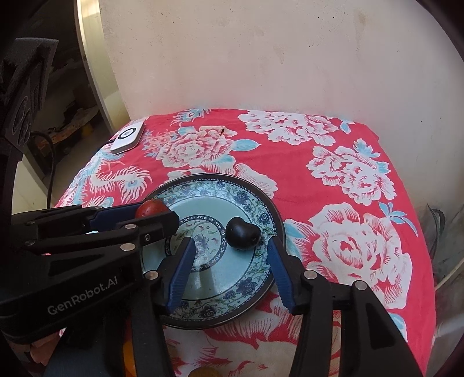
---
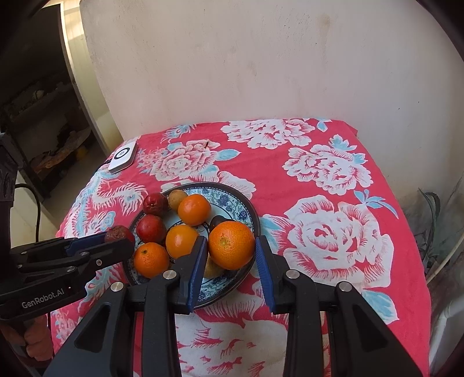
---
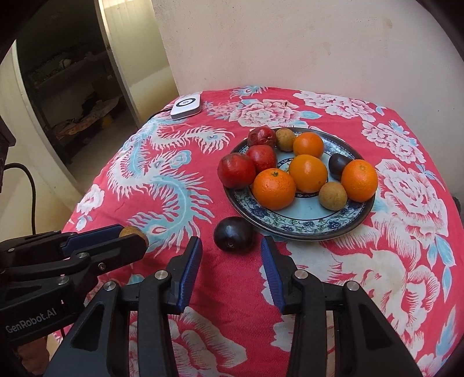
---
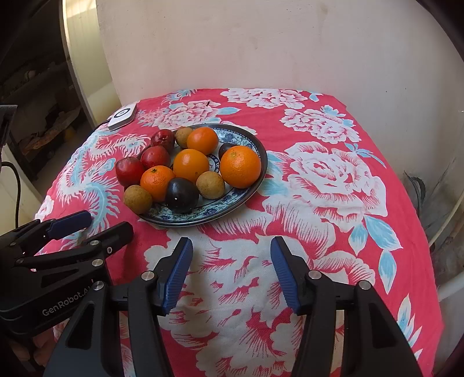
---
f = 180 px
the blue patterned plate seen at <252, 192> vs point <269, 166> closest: the blue patterned plate seen at <252, 192>
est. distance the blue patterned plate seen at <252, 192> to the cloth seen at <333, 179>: 9 cm
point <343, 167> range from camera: 17 cm
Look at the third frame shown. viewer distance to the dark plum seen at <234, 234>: 12 cm
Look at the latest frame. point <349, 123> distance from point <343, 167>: 14 cm
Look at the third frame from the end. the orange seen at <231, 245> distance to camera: 11 cm
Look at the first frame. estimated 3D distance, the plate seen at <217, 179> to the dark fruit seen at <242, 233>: 8 cm
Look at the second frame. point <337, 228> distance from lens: 16 cm
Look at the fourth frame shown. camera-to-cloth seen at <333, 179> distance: 16 cm
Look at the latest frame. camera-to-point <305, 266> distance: 8 cm
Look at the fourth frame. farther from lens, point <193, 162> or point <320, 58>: point <320, 58>
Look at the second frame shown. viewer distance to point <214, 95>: 32 cm
